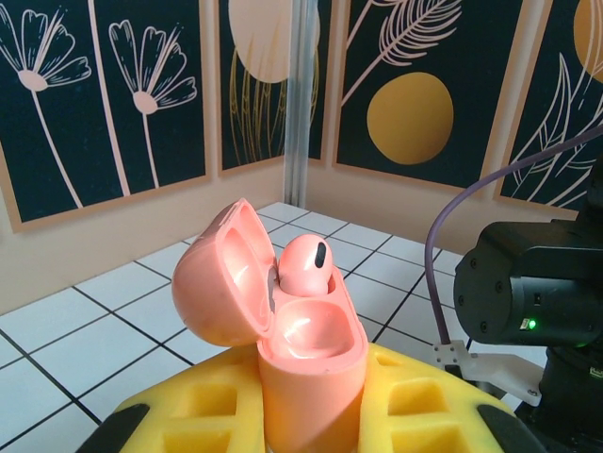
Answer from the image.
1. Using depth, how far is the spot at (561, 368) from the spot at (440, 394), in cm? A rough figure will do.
23 cm
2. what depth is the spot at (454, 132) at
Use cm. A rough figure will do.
71 cm
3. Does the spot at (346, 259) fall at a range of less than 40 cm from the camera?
no
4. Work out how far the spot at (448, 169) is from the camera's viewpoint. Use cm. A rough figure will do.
73 cm
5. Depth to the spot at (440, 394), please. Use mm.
67 mm
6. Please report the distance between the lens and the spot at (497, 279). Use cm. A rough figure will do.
21 cm
